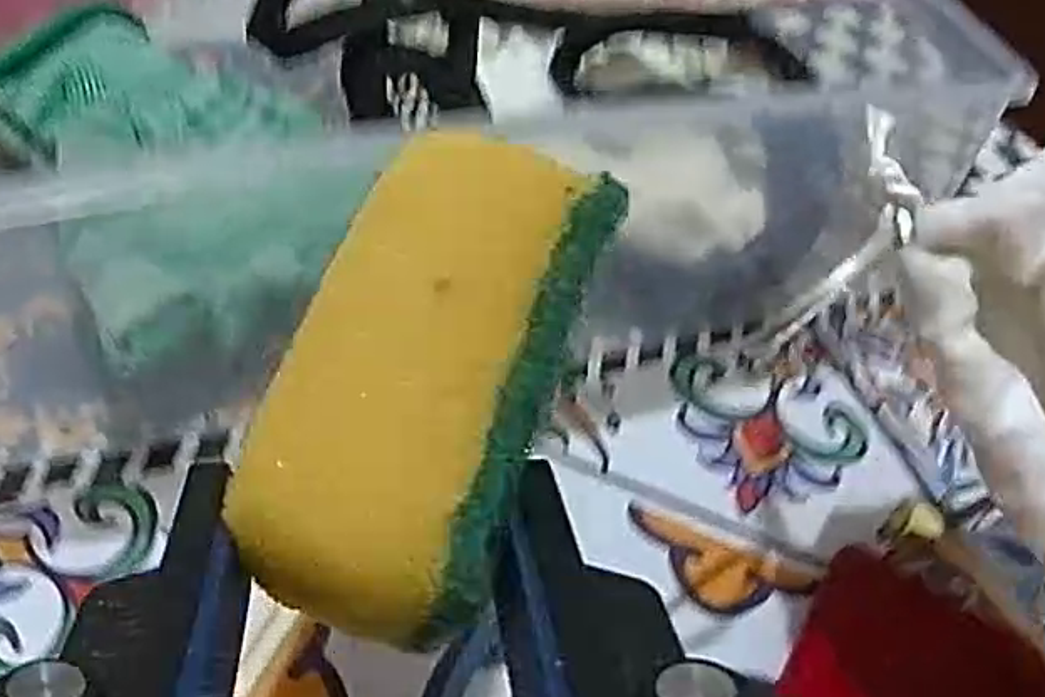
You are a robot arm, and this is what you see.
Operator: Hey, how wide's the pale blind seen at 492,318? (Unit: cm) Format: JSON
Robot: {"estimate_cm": null}
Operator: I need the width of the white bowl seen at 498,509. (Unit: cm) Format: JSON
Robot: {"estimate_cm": null}
Operator: What's the minimum gripper opening that fits around the yellow-green sponge seen at 426,377? (Unit: cm) Format: JSON
Robot: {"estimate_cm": 3.0}
